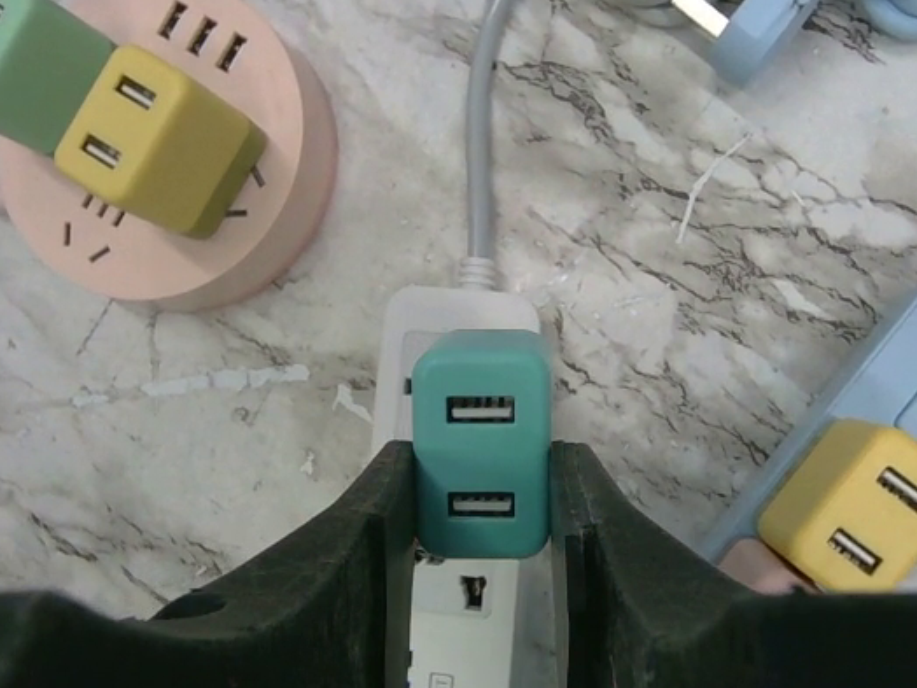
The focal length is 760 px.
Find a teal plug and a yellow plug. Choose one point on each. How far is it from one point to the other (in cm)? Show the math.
Teal plug: pixel (478, 382), depth ~ 13.7 cm
Yellow plug: pixel (860, 510), depth ~ 17.3 cm
Difference in the image plane ~ 9.0 cm
Depth difference = 17.3 - 13.7 = 3.6 cm
Straight-line distance = sqrt(difference in the image plane**2 + depth difference**2) = sqrt(9.0**2 + 3.6**2) = 9.7 cm
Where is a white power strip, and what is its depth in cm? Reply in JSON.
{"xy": [464, 610], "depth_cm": 22.5}
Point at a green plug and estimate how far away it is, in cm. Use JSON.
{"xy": [9, 58], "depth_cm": 20.2}
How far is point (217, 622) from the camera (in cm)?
6.6
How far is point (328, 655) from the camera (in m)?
0.064
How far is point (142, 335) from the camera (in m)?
0.272
